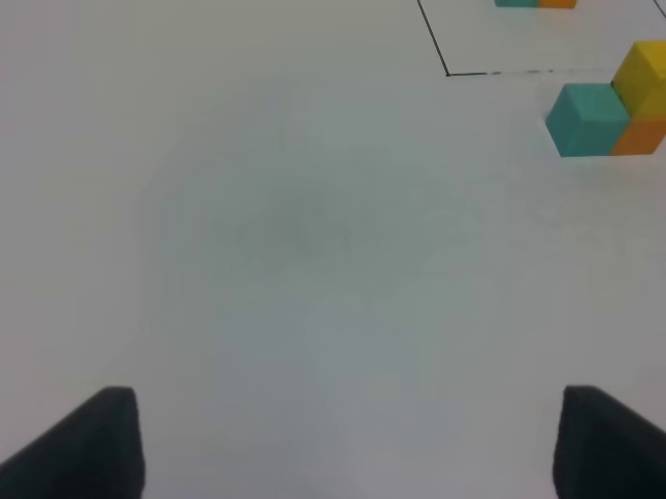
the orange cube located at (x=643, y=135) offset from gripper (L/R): 23cm right
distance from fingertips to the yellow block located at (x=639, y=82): 43cm
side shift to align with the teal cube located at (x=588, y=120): 18cm right
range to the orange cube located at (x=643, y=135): 49cm
